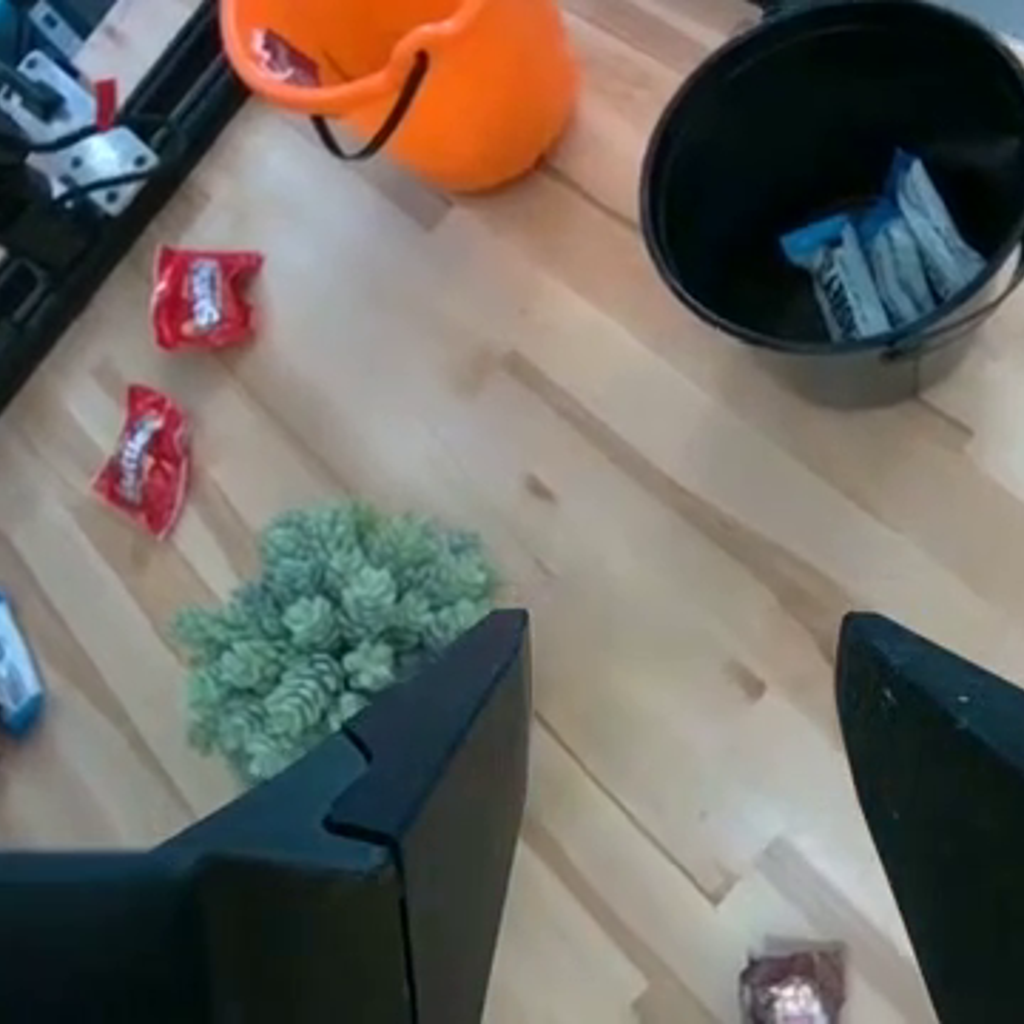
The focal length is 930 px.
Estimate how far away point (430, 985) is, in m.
0.07
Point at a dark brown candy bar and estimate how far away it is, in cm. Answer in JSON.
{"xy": [792, 985], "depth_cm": 36.3}
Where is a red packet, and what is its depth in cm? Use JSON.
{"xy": [143, 482], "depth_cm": 55.4}
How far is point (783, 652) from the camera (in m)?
0.41
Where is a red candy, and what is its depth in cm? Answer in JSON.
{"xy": [206, 274], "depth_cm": 57.1}
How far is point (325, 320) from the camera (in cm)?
55.5
